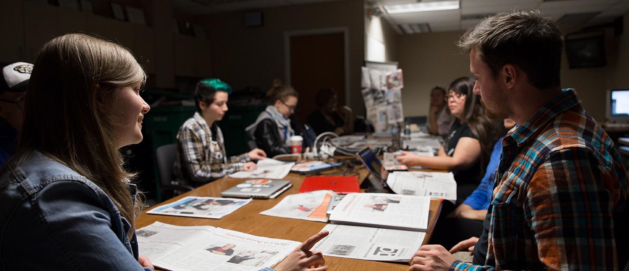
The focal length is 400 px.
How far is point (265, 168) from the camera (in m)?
2.350
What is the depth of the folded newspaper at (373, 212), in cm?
141.2
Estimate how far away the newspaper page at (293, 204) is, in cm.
157.6
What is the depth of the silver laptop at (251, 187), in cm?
184.4
